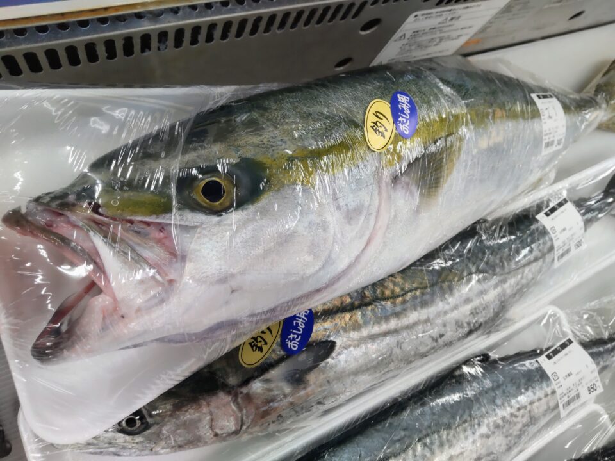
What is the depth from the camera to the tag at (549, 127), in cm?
43.2
